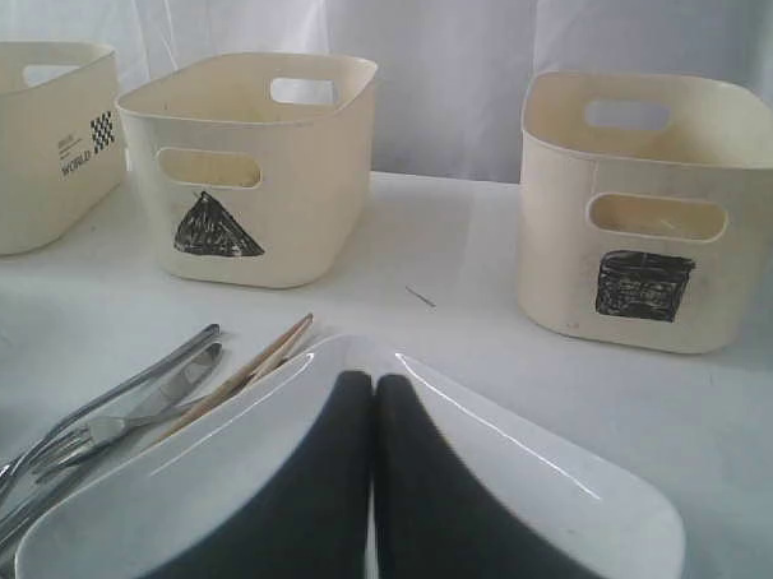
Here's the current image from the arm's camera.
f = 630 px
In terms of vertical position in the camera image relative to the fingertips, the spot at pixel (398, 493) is further down.
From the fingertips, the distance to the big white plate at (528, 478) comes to 25.1 cm.
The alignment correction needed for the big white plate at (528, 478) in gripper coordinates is 8.6 cm right and 15.9 cm down.
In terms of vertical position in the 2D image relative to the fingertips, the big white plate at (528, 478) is further down.
